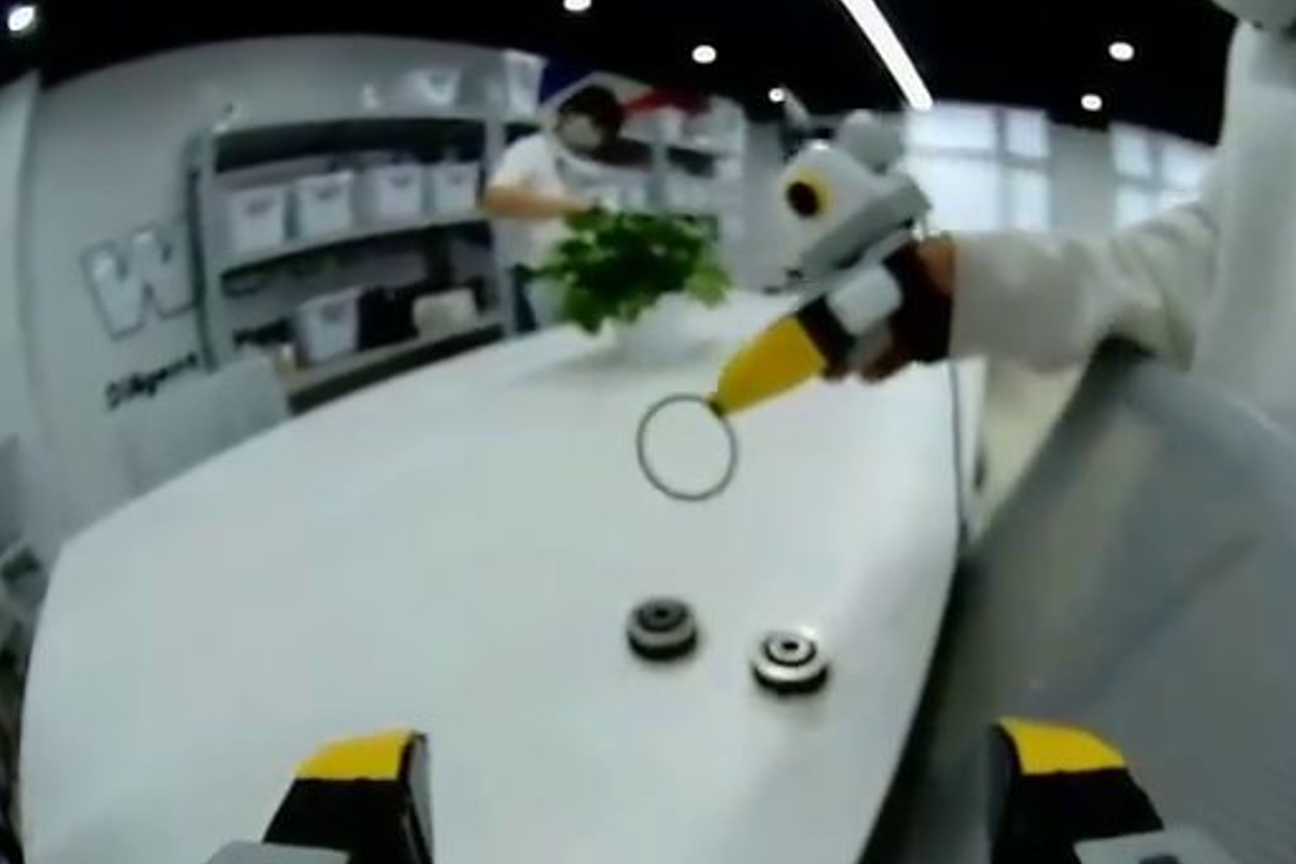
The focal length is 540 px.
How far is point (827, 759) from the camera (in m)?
0.231
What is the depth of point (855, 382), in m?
0.807
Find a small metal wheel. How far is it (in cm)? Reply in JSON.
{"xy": [786, 663], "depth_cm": 27.0}
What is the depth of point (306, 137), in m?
1.462
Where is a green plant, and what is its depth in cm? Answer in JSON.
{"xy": [617, 264], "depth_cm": 87.2}
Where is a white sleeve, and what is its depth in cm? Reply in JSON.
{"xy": [1039, 296], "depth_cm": 24.5}
